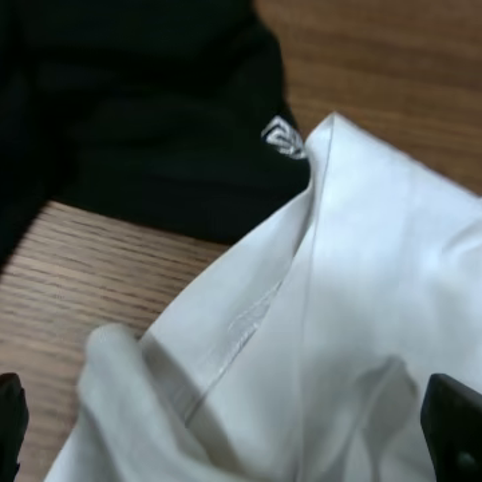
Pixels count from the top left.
how far do I still have to push forward to be even with the white fabric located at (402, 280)
I need it in cm.
3.6 centimeters

Please say if the white fabric is on the left or right of the tool.
right

